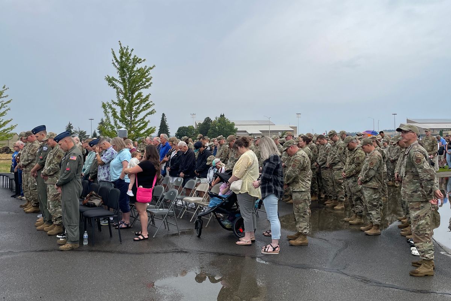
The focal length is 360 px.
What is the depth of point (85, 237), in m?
6.555
